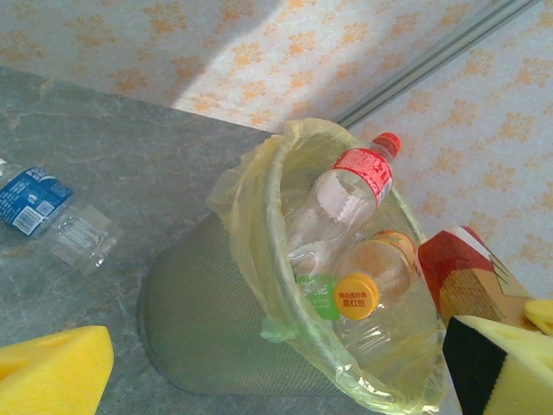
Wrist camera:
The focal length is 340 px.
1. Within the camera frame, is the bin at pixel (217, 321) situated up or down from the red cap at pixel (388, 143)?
Down.
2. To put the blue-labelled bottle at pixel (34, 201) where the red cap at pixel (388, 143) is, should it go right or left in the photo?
Right.
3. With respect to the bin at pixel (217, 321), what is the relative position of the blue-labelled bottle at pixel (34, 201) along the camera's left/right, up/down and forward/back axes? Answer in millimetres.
190mm left, 106mm up, 39mm forward.
